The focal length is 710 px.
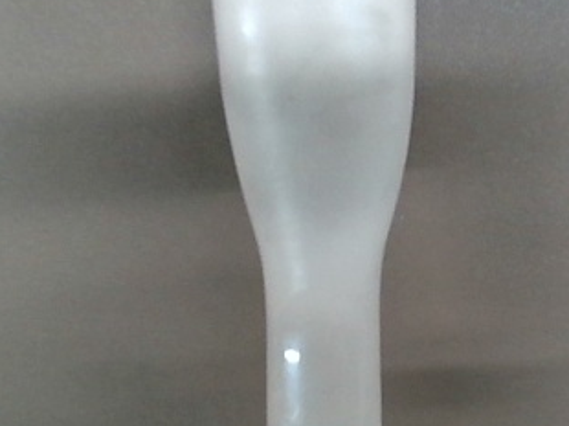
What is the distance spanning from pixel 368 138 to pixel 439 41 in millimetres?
51

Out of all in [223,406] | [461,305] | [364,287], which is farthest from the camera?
[223,406]

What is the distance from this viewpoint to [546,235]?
0.18 m

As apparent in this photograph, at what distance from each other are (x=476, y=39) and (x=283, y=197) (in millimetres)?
70

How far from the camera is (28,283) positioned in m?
0.22

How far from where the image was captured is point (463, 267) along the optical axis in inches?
7.55

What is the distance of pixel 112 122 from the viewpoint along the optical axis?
197mm

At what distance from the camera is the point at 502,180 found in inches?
7.21

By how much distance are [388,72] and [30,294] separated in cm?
13.2

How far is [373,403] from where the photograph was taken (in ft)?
0.52

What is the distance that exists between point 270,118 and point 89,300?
101mm

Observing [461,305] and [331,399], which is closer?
[331,399]

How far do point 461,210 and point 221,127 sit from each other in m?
0.07

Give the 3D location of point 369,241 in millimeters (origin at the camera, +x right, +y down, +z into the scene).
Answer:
(18, 6, 149)

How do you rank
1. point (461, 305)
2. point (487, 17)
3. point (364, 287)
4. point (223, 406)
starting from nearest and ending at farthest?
point (364, 287), point (487, 17), point (461, 305), point (223, 406)

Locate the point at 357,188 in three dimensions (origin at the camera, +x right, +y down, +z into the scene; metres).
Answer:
(0.015, -0.005, 0.143)

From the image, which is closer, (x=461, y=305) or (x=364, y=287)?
(x=364, y=287)

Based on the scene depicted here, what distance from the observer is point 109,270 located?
0.690 feet

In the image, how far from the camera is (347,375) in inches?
6.01

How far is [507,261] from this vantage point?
0.621 feet

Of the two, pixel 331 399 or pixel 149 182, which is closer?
pixel 331 399

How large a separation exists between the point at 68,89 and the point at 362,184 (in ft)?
0.31

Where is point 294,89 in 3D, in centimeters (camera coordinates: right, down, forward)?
(0.2, -2.4, 13.7)
